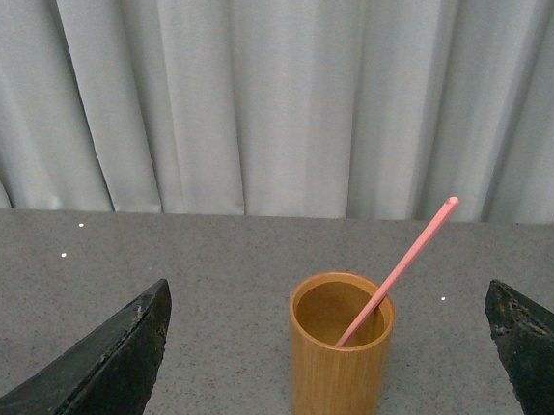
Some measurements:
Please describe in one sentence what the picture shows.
A cylindrical cup holding a slender stick stands on a speckled surface in front of a curtain, with dark gripper fingers visible at the lower edges.

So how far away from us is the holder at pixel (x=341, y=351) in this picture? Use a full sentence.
The scene depth at the holder at pixel (x=341, y=351) is 0.270 m.

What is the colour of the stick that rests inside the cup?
Pink

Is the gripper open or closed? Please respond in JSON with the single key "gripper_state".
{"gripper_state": "open"}

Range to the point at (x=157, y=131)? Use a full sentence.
The camera is separated from the point at (x=157, y=131) by 0.599 m.

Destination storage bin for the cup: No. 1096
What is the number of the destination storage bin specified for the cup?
No. 1096

